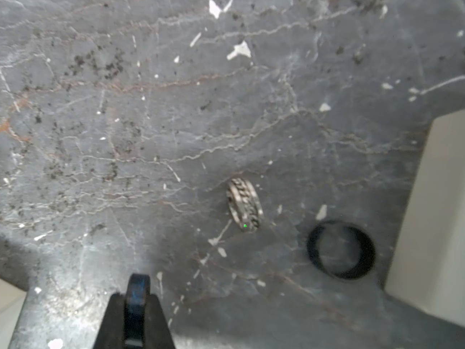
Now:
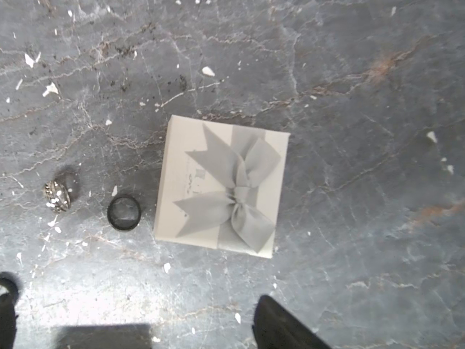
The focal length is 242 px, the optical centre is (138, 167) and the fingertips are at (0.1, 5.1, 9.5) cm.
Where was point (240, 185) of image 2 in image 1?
out of view
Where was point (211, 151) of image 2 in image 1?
out of view
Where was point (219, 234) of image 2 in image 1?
out of view
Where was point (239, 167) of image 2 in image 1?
out of view
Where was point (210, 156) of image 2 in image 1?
out of view
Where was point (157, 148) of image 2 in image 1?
[405, 159]
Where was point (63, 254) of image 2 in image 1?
[225, 290]
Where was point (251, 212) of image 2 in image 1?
out of view
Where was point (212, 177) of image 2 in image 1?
out of view
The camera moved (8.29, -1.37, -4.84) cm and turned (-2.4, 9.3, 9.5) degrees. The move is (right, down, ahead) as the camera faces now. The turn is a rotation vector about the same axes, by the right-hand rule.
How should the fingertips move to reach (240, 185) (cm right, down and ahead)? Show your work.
Same point in image 1: out of view, so can't triangulate
Depth ≈ 14.9 cm
Right of the camera = (x - centre x) * depth / focal length = (240 - 138) * 14.9 / 242 = 6.3 cm
Down from the camera = (y - centre y) * depth / focal length = (185 - 167) * 14.9 / 242 = 1.1 cm
Offset = (right, down, depth) - fingertips = (6.3, 1.1, 14.9) - (0.1, 5.1, 9.5) = (6.2, -4.0, 5.4) cm
Would the fingertips close on that exact spot? no
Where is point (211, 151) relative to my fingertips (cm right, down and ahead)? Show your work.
Same point in image 1: out of view, so can't triangulate
Depth ≈ 15.3 cm
Right of the camera = (x - centre x) * depth / focal length = (211 - 138) * 15.3 / 242 = 4.6 cm
Down from the camera = (y - centre y) * depth / focal length = (151 - 167) * 15.3 / 242 = -1.0 cm
Offset = (right, down, depth) - fingertips = (4.6, -1.0, 15.3) - (0.1, 5.1, 9.5) = (4.5, -6.1, 5.8) cm
Would the fingertips close on that exact spot? no
